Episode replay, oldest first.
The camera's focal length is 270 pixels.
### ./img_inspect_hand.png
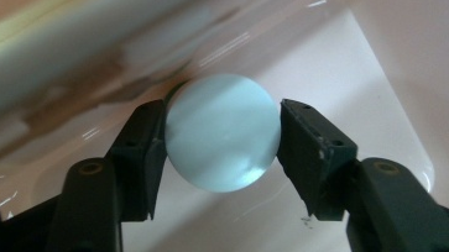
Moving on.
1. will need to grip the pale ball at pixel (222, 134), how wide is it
3.7 cm
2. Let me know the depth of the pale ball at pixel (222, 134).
8.4 cm
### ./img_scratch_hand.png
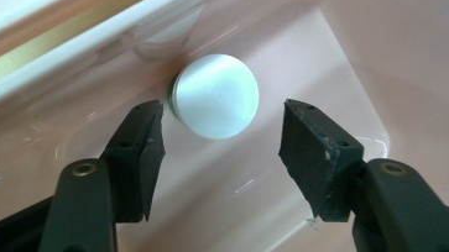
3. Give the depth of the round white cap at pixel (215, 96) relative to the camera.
12.4 cm
